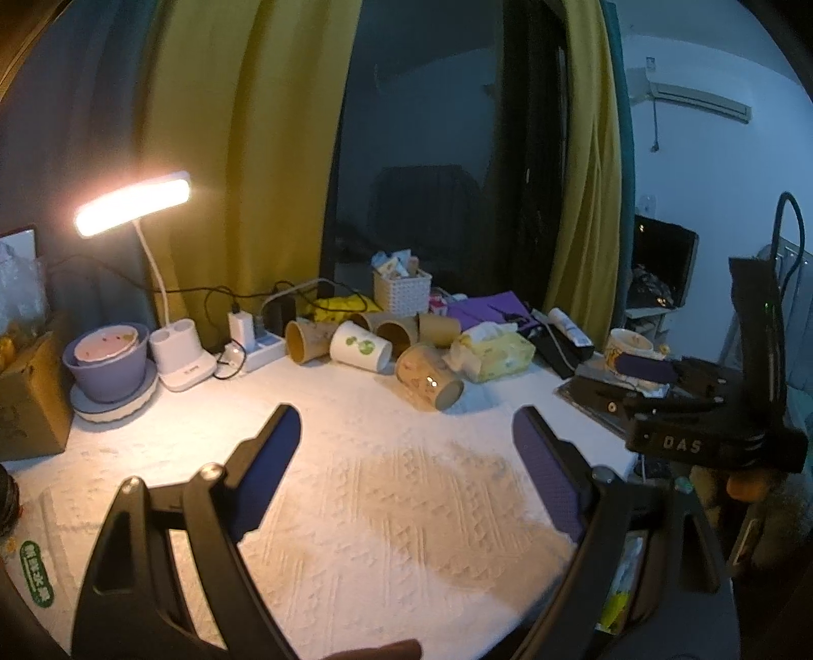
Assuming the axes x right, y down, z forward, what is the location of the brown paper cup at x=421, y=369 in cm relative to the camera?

2.4, 5.6, 41.5

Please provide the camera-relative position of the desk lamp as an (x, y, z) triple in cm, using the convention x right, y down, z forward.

-36.1, 5.3, 41.1

